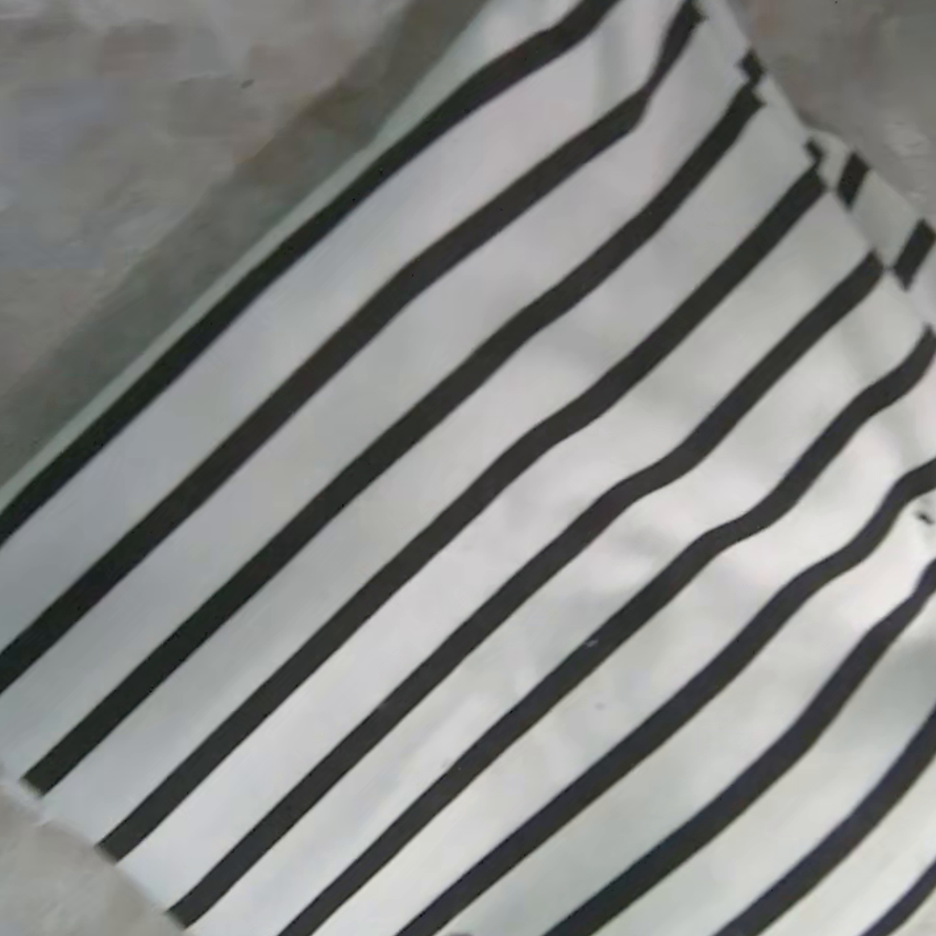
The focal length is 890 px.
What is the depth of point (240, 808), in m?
0.20
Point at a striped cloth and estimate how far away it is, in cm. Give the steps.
Position in the image: (561, 598)
Edges: (248, 257), (909, 918)
Size in pixels = √((909 - 248)² + (918 - 257)²) = 935 px
Real size ≈ 20.6 cm
Distance = focal length · real size / size in pixels = 890 · 20.6 / 935 = 19.6 cm
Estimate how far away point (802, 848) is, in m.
0.21
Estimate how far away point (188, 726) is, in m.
0.20
